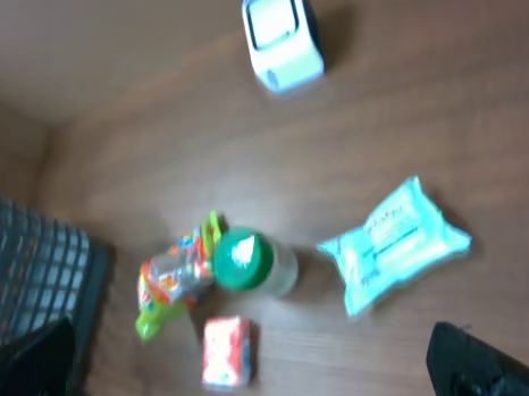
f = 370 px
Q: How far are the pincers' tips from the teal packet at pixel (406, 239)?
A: approx 29.1 cm
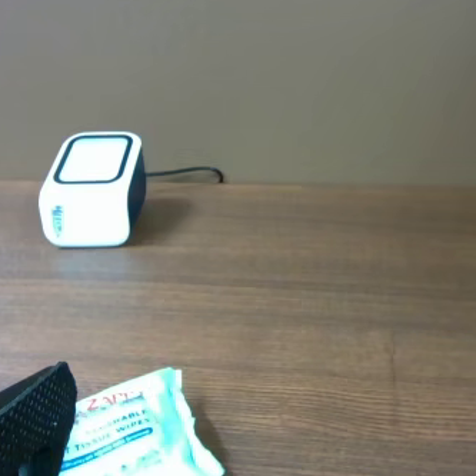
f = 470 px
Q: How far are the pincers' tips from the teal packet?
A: approx 19.4 cm
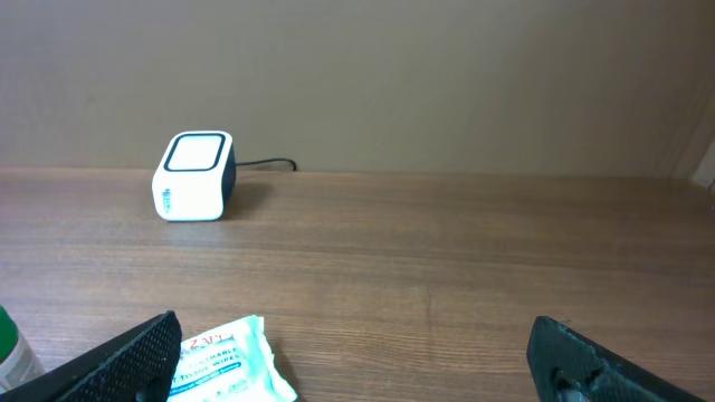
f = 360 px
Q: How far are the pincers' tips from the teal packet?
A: approx 19.4 cm
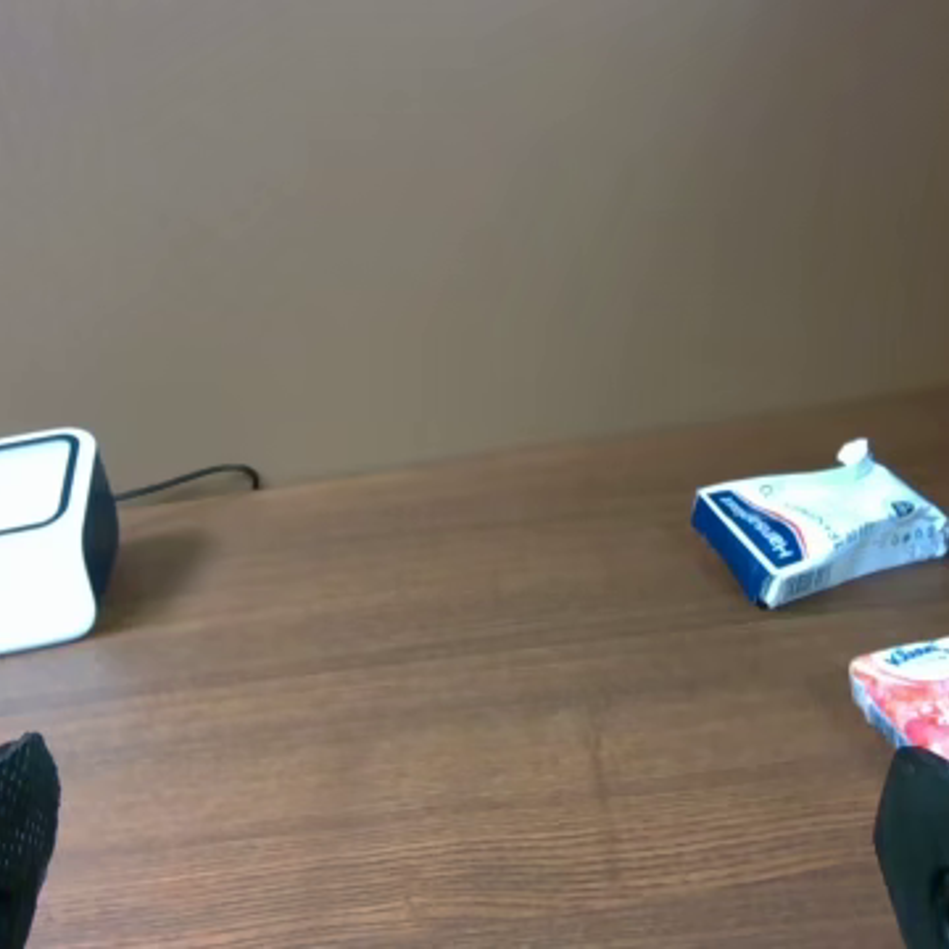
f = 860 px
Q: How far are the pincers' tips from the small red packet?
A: approx 29.1 cm
